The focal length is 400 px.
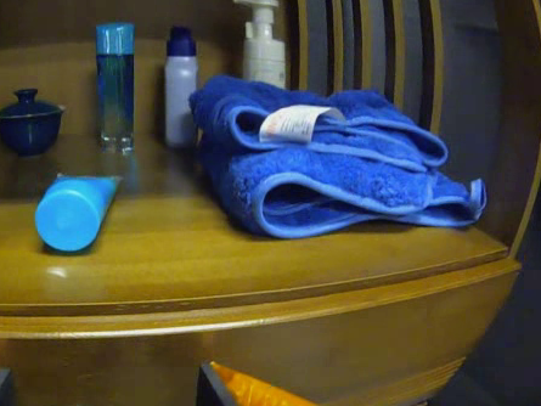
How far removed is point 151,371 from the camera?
133 mm

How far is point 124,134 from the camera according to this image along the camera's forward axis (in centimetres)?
36.7

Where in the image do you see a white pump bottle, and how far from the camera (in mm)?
(261,44), 377 mm

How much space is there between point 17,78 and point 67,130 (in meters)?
0.10

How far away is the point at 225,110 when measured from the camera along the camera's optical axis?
22.2 cm

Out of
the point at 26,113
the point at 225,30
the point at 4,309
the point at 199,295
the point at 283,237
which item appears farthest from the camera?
the point at 225,30

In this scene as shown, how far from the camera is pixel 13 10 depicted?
33.4 cm

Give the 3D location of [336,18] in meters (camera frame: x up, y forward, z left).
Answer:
(0.221, 0.391, -0.092)

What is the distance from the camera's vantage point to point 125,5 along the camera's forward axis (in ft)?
1.27

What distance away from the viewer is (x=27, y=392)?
4.54 inches

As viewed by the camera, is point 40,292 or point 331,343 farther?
point 331,343

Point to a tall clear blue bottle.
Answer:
(114, 85)

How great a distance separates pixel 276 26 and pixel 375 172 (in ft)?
1.11

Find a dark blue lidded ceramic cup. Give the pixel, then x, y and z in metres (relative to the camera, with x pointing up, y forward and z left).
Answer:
(27, 120), at (0.086, 0.291, 0.204)

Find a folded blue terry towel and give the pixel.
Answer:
(327, 170)

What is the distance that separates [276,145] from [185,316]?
4.65 inches

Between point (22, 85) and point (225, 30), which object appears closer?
point (22, 85)

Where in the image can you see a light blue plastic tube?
(74,210)

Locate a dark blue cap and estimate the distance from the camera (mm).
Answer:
[181,44], 350 mm

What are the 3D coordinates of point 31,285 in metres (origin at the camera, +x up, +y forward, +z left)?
(-0.040, 0.140, 0.097)

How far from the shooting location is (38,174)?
0.27 m

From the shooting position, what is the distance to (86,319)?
0.13 meters

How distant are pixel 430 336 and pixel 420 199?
89 mm
